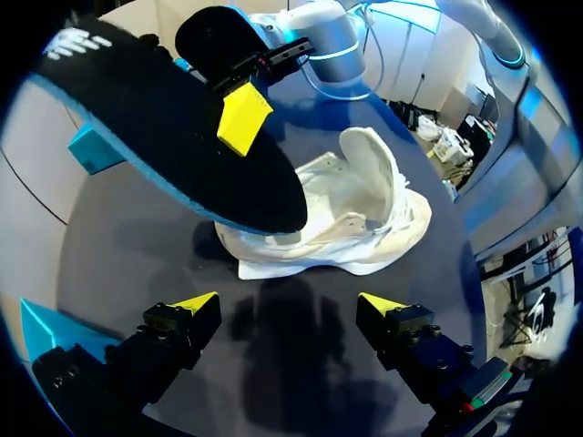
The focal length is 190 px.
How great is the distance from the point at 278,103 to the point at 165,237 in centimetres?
41.4

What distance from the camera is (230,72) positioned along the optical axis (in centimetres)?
12.1

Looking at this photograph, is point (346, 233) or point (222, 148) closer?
point (222, 148)

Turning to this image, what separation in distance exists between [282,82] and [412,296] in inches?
26.25

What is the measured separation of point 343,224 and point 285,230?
0.066m

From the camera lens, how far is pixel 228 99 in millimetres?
92

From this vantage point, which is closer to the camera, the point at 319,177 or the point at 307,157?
the point at 319,177

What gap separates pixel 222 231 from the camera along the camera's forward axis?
16.4cm

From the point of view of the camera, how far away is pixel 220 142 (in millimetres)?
84

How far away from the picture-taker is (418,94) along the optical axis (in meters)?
1.573

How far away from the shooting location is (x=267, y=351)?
193 millimetres

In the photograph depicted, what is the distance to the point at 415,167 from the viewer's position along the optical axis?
0.343m

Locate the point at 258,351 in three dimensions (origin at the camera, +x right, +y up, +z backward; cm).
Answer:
(-3.8, -15.5, -19.2)

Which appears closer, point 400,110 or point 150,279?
point 150,279

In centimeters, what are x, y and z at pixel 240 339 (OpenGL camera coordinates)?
(-5.9, -14.1, -19.9)

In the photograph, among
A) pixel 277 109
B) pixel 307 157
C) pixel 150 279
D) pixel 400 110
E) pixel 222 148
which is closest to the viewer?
pixel 222 148

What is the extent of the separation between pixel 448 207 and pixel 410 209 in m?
0.204

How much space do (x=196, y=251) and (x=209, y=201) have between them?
21.5cm

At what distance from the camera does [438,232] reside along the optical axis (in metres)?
0.272

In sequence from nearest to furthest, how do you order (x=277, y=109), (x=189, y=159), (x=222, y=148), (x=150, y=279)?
(x=189, y=159) < (x=222, y=148) < (x=150, y=279) < (x=277, y=109)

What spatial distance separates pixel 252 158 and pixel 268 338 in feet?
0.655

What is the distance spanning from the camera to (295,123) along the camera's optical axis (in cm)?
39.0

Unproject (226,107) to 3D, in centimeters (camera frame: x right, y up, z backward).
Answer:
(-3.6, 6.5, -9.0)
